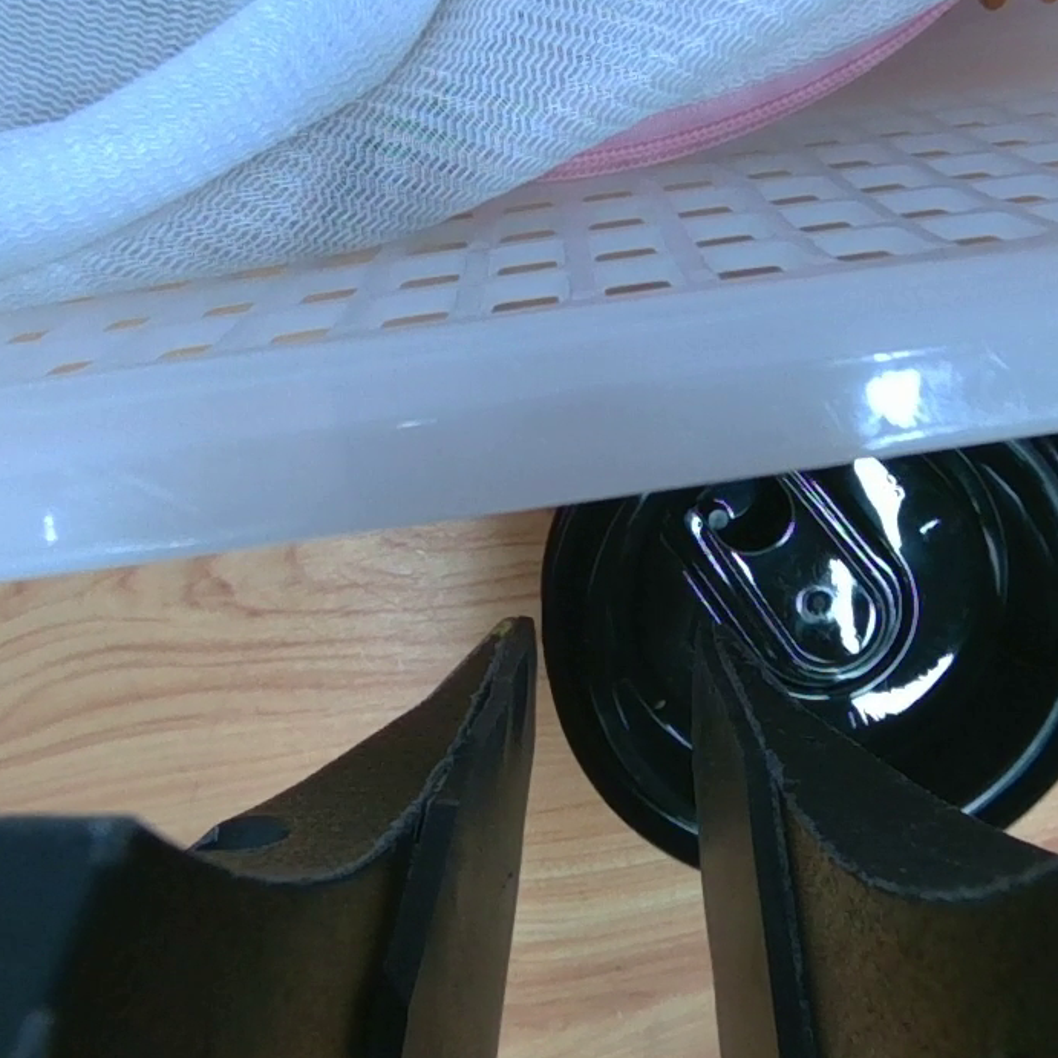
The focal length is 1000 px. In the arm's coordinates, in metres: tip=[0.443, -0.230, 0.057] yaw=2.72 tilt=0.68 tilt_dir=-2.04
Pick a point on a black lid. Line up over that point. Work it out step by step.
Black lid: pixel (914, 579)
Where the gripper would land: (610, 625)
Error right in the image: about 0.050 m
Error up in the image: about 0.008 m
Image right, in the arm's axes = (cos(yaw), sin(yaw)) = (cos(2.72), sin(2.72)) = (-0.912, 0.409)
Image up, in the arm's axes = (-sin(yaw), cos(yaw)) = (-0.409, -0.912)
Move = error right * image right + error up * image up = 0.050 * (-0.912, 0.409) + 0.008 * (-0.409, -0.912) = (-0.049, 0.013) m
New position = tip + move = (0.443, -0.230) + (-0.049, 0.013) = (0.394, -0.217) m
Distance to move = sqrt((-0.049)^2 + 0.013^2) = 0.051 m
Lined up before moving (within 0.02 m)? 0.051 >= 0.02, so no
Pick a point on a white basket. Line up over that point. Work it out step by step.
White basket: pixel (928, 299)
Where the gripper would land: (610, 625)
Error right in the image: about 0.022 m
Error up in the image: about 0.051 m
Image right, in the arm's axes = (cos(yaw), sin(yaw)) = (cos(2.72), sin(2.72)) = (-0.912, 0.409)
Image up, in the arm's axes = (-sin(yaw), cos(yaw)) = (-0.409, -0.912)
Move = error right * image right + error up * image up = 0.022 * (-0.912, 0.409) + 0.051 * (-0.409, -0.912) = (-0.041, -0.038) m
New position = tip + move = (0.443, -0.230) + (-0.041, -0.038) = (0.402, -0.268) m
Distance to move = sqrt((-0.041)^2 + (-0.038)^2) = 0.056 m
Lined up before moving (within 0.02 m)? 0.056 >= 0.02, so no
